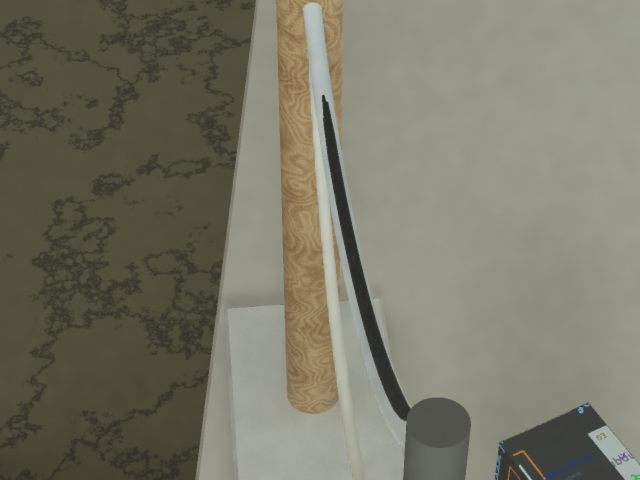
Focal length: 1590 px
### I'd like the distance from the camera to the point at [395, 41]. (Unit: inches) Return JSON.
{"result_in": 40.7}

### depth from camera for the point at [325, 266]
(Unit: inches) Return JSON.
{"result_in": 24.1}

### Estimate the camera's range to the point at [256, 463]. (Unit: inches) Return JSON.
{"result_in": 30.5}

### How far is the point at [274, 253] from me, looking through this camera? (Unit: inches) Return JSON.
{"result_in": 35.4}

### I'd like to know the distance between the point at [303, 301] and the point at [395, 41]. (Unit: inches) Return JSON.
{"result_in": 13.3}

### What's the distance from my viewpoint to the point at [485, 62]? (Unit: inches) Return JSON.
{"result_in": 40.1}

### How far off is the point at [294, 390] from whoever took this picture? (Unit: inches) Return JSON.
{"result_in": 31.1}

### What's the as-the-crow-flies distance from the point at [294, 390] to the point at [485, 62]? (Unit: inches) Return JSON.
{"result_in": 12.5}

